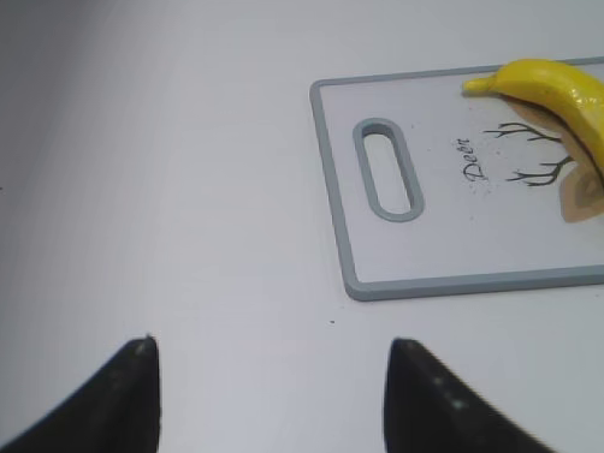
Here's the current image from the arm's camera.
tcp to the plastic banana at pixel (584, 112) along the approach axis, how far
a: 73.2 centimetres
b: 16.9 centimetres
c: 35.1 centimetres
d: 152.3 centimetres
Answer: c
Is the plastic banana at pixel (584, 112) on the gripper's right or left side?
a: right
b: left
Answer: a
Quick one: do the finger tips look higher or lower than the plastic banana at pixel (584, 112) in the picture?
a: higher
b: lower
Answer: b
